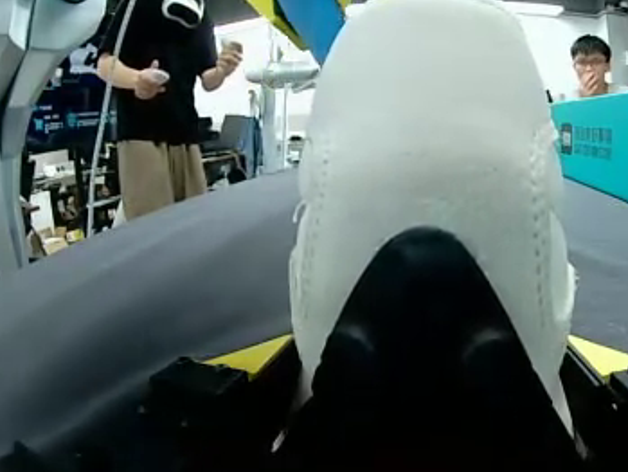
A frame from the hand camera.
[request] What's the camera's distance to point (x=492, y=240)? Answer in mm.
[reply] 69 millimetres
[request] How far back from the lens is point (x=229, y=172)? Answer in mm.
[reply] 2295 millimetres
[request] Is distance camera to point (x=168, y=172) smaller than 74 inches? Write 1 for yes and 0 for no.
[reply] 1
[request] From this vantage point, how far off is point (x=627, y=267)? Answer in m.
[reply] 0.182 metres
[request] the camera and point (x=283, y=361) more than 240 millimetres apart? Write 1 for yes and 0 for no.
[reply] 0
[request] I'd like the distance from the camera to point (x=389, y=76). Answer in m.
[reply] 0.077 metres
